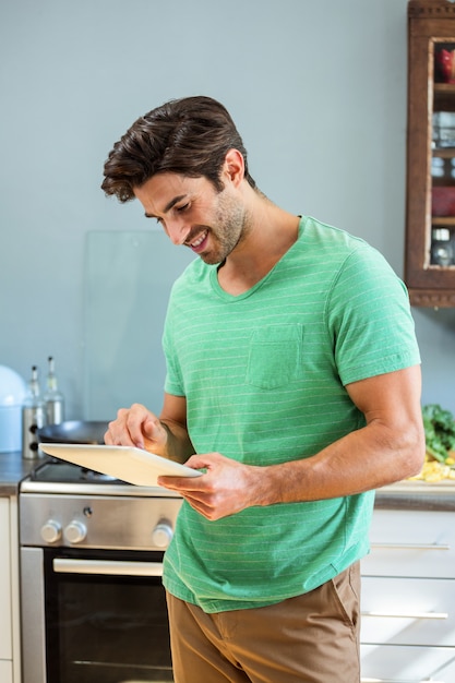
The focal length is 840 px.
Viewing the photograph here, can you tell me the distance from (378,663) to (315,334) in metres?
1.22

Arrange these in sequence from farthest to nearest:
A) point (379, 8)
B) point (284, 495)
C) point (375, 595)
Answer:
point (379, 8), point (375, 595), point (284, 495)

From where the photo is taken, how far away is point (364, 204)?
2631 millimetres

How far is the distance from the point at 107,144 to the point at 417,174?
0.99 metres

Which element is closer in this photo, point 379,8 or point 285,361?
point 285,361

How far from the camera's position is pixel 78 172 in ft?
8.89

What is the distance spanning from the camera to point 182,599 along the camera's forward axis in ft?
4.43

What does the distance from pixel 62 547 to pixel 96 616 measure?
21cm

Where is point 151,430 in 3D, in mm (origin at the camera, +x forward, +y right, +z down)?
(1396, -128, 149)

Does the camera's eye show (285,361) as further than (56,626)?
No

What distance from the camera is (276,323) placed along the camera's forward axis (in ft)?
4.11

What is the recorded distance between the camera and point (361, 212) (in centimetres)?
263

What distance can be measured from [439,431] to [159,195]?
1.39m

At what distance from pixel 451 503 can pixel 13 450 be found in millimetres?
1307

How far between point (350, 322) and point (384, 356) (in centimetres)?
7

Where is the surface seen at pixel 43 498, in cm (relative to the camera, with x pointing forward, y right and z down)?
(214, -47, 40)

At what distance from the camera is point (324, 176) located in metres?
2.64

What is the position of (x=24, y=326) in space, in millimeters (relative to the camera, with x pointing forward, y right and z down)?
(2762, -671, -49)

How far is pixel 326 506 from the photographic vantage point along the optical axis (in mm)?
1270

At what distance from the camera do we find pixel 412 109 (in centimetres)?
235

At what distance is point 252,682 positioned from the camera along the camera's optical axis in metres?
1.29

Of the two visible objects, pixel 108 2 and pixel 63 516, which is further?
pixel 108 2

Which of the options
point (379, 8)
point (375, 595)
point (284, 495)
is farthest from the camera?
point (379, 8)
